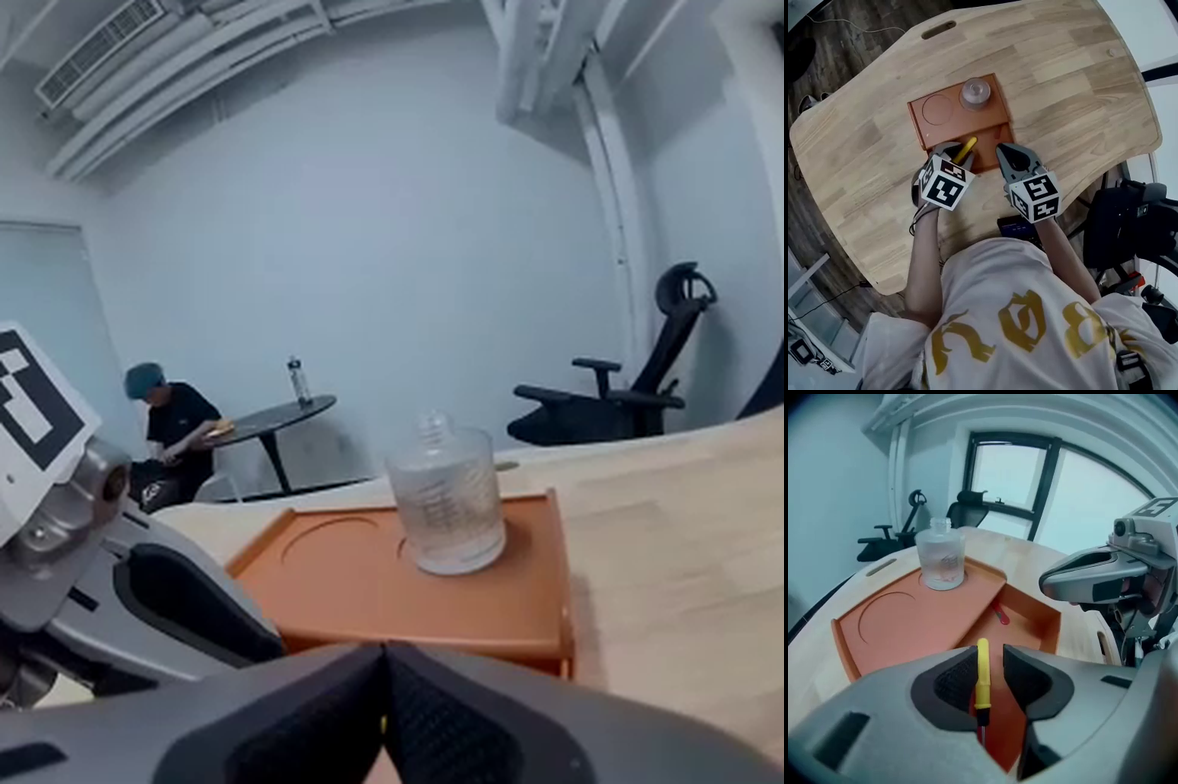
Between the surface at (527, 610) and the surface at (142, 263), the one lying at greater depth is the surface at (142, 263).
The surface at (683, 421) sits 1.40 meters from the camera.
The estimated depth of the surface at (302, 310) from the camera is 2.12 meters.
Of the surface at (152, 232) and the surface at (626, 304), the one nearer the lens is the surface at (626, 304).
The camera's distance to the surface at (677, 703) comes out to 0.13 meters.
A straight line from the surface at (302, 310) to the surface at (683, 421) would be 2.06 meters long.
